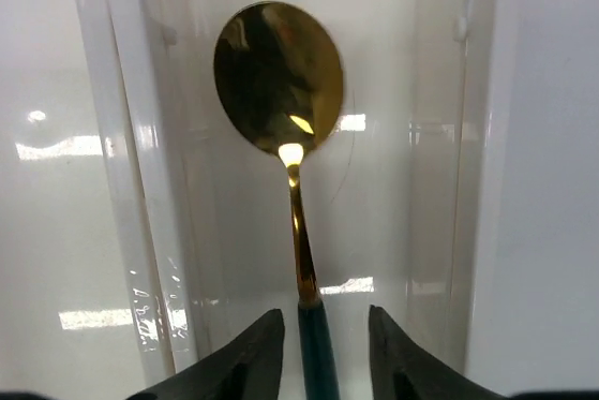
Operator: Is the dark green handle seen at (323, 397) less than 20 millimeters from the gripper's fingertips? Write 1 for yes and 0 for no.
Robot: 0
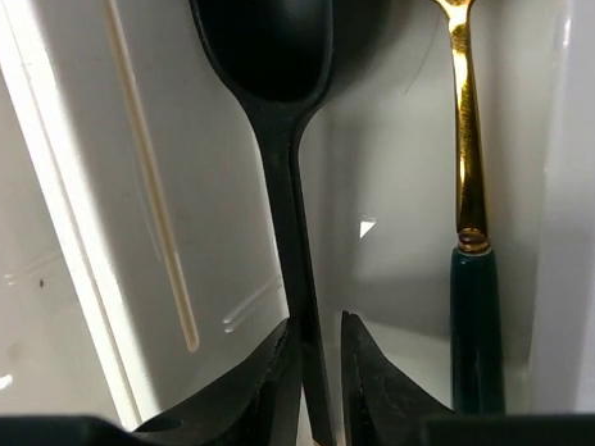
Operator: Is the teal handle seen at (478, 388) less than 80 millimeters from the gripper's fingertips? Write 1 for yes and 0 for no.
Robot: 1
